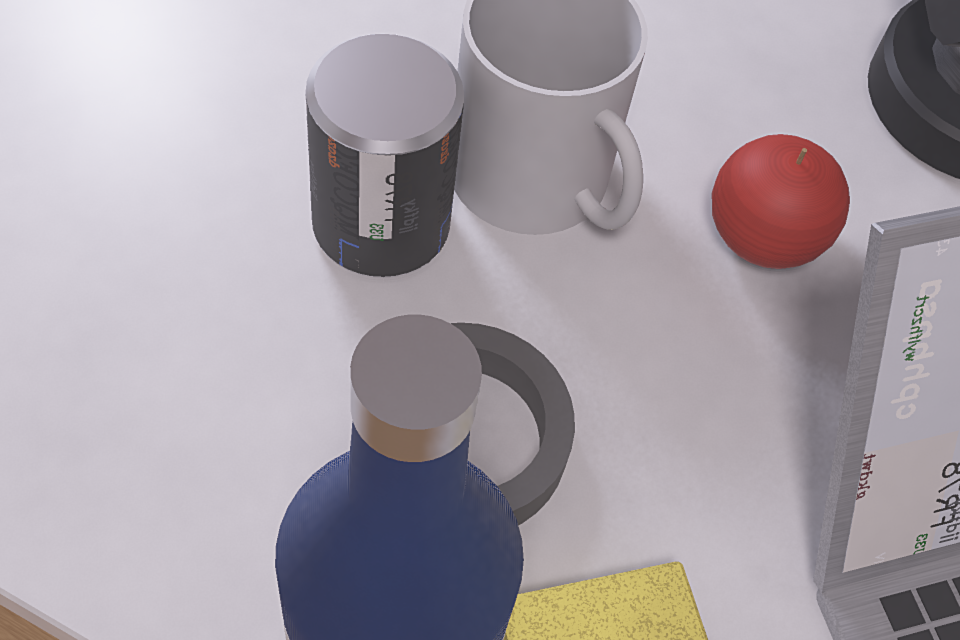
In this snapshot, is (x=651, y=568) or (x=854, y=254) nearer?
(x=651, y=568)

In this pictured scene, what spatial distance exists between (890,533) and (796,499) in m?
0.056

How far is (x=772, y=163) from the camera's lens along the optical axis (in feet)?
2.082

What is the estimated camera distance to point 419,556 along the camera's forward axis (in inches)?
13.14

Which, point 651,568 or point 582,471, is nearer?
point 651,568

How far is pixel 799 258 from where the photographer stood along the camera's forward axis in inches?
25.43

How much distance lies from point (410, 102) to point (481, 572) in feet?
0.926

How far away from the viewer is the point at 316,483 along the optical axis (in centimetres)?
36.8

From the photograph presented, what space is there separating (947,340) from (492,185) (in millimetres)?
247

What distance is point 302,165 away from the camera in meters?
0.689

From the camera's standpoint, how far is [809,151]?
640 millimetres

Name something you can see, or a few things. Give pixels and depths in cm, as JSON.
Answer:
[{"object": "mug", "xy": [544, 134], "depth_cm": 60.6}]

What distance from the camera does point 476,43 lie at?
64.9cm

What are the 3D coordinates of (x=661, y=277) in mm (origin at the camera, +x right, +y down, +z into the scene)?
(98, -23, 670)

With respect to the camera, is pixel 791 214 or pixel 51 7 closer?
pixel 791 214

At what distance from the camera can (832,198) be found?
0.633 metres

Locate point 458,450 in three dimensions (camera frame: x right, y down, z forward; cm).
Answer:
(-0.5, 3.1, 29.9)

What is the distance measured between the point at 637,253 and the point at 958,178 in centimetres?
20.1
